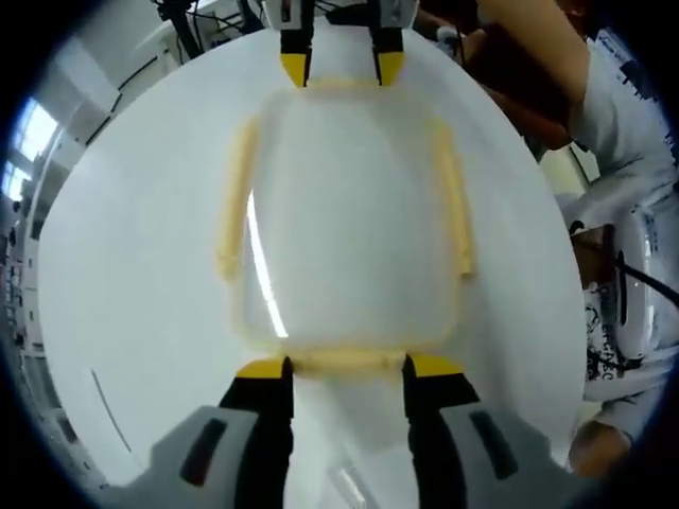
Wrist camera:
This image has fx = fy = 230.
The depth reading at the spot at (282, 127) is 0.151 metres.
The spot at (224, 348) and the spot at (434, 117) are 0.237 metres apart.
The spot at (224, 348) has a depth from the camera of 0.121 metres.
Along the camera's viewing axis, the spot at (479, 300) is 0.125 metres out.
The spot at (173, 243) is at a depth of 0.135 metres.
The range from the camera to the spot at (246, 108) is 0.158 metres.
